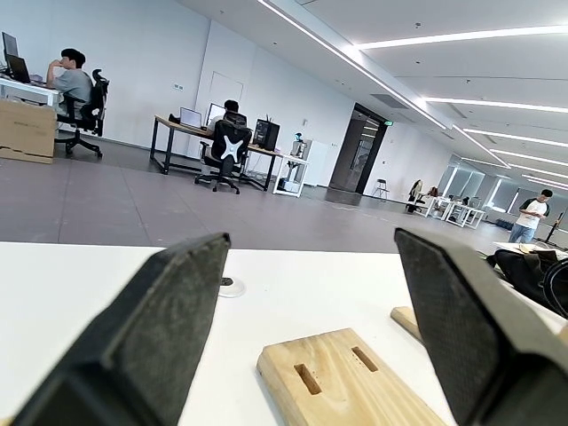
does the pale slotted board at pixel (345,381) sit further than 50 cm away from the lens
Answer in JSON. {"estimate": false}
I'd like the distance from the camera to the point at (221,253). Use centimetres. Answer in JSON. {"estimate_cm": 9.1}
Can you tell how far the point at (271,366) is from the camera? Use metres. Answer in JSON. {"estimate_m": 0.276}
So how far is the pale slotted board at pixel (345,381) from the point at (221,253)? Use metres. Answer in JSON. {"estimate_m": 0.250}
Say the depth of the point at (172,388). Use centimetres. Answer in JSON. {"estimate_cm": 6.1}
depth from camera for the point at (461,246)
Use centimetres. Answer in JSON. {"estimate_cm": 6.9}
